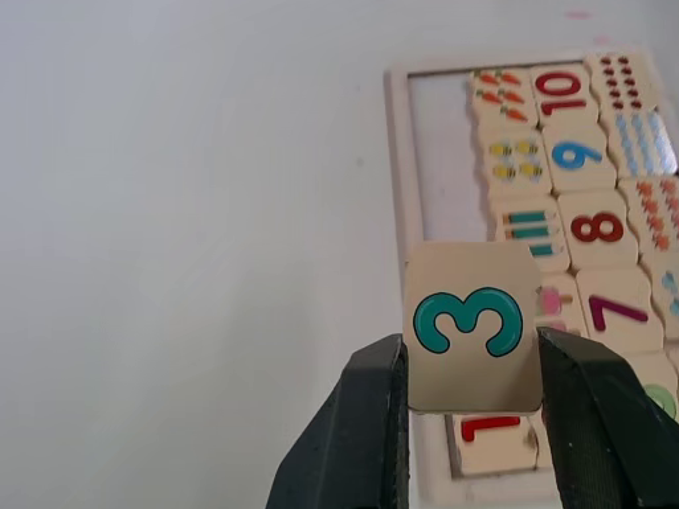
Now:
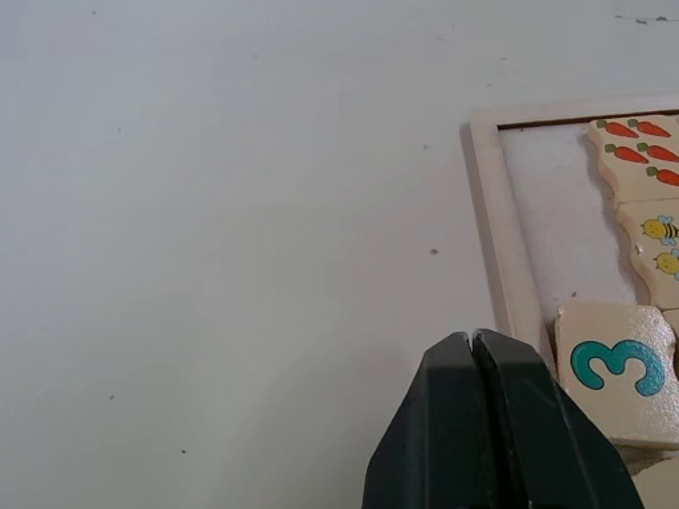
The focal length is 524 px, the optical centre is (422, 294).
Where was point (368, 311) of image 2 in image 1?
[318, 199]
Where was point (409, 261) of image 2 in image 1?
[344, 168]
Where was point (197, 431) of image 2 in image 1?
[220, 266]
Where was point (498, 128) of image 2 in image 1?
[408, 76]
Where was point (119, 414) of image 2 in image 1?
[174, 257]
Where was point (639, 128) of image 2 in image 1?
[502, 78]
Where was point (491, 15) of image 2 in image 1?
out of view
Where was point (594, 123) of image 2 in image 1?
[472, 74]
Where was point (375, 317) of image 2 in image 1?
[322, 203]
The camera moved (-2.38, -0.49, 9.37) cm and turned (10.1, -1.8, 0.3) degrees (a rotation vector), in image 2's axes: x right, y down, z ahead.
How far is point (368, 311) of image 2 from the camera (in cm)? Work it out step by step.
In image 1: (318, 199)
Lens distortion: small
Without the rotation = (318, 199) rotated by (-10.1, 1.8, -0.3) degrees = (336, 293)
Shift in x = 336 - 368 = -32 px
Pixels from centre = 336 - 422 = -86 px
Depth = (focal length * move right - pixels from centre * move ahead) / shift = (524 * (-2.38) - (-86) * 9.37) / (-32) = (-1247.12 - (-805.82)) / (-32) = -441.3 / (-32) = 13.8 cm
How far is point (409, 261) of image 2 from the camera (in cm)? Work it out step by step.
In image 1: (344, 168)
Lens distortion: small
Without the rotation = (344, 168) rotated by (-10.1, 1.8, -0.3) degrees = (362, 263)
Shift in x = 362 - 409 = -47 px
Pixels from centre = 362 - 422 = -60 px
Depth = (focal length * move right - pixels from centre * move ahead) / shift = (524 * (-2.38) - (-60) * 9.37) / (-47) = (-1247.12 - (-562.2)) / (-47) = -684.92 / (-47) = 14.6 cm
